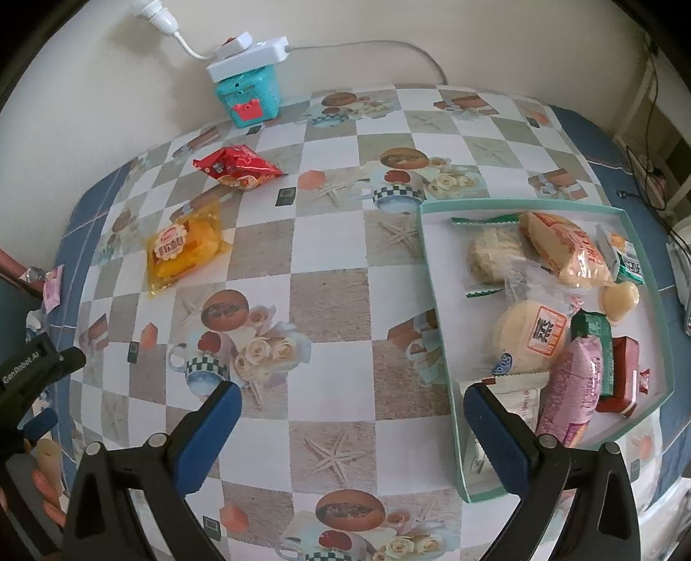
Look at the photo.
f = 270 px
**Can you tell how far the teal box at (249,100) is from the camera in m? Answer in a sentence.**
I'd say 0.30 m.

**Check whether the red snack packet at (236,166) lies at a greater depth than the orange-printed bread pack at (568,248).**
Yes.

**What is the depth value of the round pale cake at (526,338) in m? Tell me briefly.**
Depth: 0.14 m.

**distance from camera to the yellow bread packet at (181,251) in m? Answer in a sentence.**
The depth is 0.22 m.

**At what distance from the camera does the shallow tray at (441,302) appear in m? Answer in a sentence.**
It's about 0.20 m away.

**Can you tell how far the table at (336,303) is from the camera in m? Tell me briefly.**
About 0.21 m from the camera.

